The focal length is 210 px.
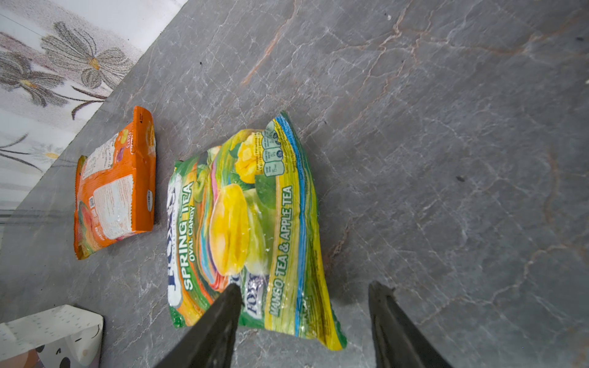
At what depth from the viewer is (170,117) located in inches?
9.84

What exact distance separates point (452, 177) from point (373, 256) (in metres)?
0.059

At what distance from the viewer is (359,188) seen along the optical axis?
0.133 m

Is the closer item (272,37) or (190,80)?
(272,37)

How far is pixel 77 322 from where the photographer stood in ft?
0.829

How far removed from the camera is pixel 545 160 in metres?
0.095

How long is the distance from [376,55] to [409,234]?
0.361ft

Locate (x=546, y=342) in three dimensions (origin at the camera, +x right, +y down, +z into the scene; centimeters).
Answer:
(10.1, 6.5, 8.6)

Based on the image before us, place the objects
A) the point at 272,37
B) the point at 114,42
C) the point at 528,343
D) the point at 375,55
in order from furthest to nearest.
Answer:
the point at 114,42
the point at 272,37
the point at 375,55
the point at 528,343

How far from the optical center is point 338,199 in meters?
0.138

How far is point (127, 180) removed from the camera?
230 mm

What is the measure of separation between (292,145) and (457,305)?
0.382 ft

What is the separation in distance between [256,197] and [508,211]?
5.02 inches

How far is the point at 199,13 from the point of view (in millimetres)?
257

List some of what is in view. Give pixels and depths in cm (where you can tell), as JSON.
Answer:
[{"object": "bag", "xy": [51, 328]}, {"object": "orange packet", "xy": [117, 191], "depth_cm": 23.1}, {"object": "green packet", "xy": [248, 216], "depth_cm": 12.3}]

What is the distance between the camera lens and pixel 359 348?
4.66 inches

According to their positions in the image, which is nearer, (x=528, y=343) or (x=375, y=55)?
(x=528, y=343)

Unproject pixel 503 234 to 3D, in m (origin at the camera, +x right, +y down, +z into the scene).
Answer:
(0.095, 0.026, 0.098)
